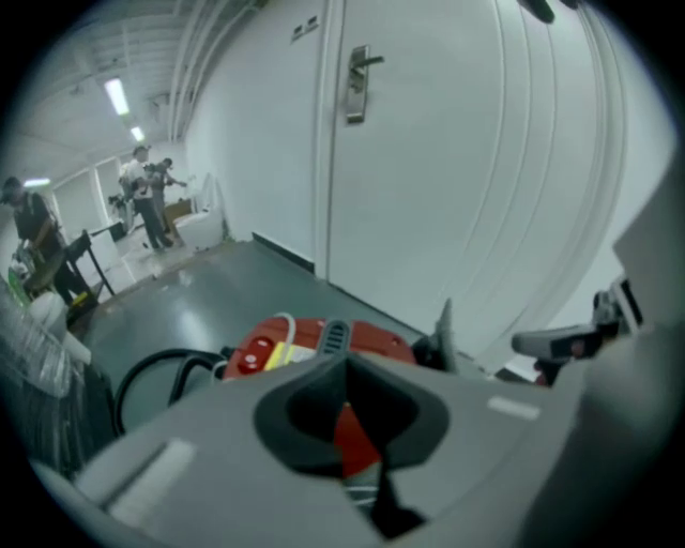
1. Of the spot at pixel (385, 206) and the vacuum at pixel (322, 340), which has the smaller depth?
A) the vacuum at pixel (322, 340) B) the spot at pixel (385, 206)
A
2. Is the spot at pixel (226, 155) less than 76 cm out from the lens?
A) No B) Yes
A
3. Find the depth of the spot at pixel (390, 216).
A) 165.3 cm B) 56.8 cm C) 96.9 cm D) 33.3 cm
B
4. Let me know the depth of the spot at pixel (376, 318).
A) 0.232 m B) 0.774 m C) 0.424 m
B
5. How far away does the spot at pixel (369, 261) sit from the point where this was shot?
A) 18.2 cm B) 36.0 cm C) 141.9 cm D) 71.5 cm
D
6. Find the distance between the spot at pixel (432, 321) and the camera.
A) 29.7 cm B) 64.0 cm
B
